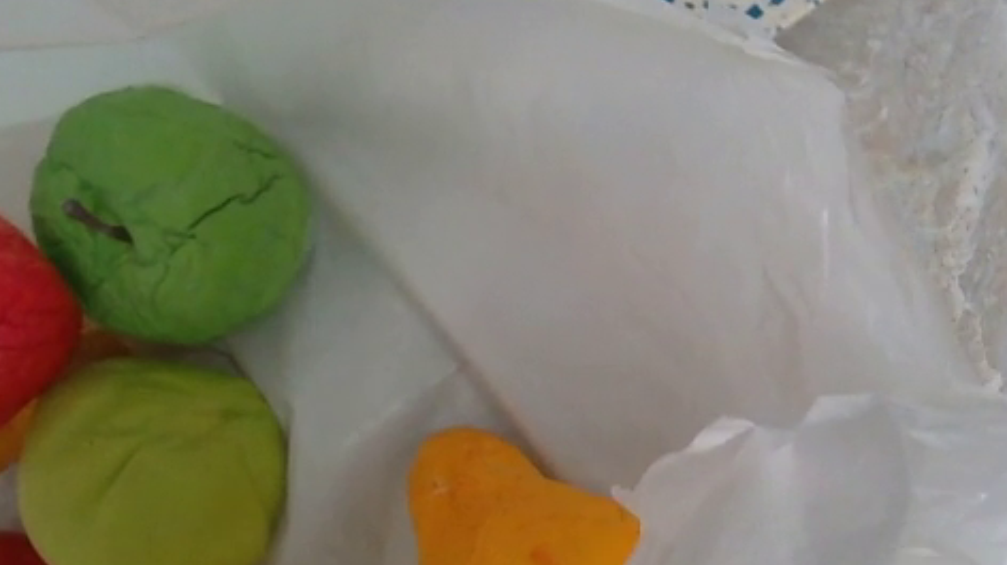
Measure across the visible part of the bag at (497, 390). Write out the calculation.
Real size ≈ 21.3 cm
Opposite edges: (279, 538), (857, 147)
Size in the image = √((857 − 279)² + (538 − 147)²) = 698 px
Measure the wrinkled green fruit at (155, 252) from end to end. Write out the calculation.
Real size ≈ 6.9 cm
Opposite edges: (125, 334), (211, 104)
Size in the image = √((211 − 125)² + (334 − 104)²) = 246 px
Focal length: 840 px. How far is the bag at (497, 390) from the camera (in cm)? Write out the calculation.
Distance = focal length × real size ÷ size in the image = 840 × 21.3 ÷ 698 = 25.6 cm
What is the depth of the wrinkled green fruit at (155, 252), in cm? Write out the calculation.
Distance = focal length × real size ÷ size in the image = 840 × 6.9 ÷ 246 = 23.6 cm
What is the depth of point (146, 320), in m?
0.230
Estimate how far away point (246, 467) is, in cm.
23.8
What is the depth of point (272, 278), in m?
0.241
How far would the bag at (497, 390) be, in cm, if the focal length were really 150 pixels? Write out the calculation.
Distance = focal length × real size ÷ size in the image = 150 × 21.3 ÷ 698 = 4.6 cm
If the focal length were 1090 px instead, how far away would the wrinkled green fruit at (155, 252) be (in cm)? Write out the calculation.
Distance = focal length × real size ÷ size in the image = 1090 × 6.9 ÷ 246 = 30.6 cm
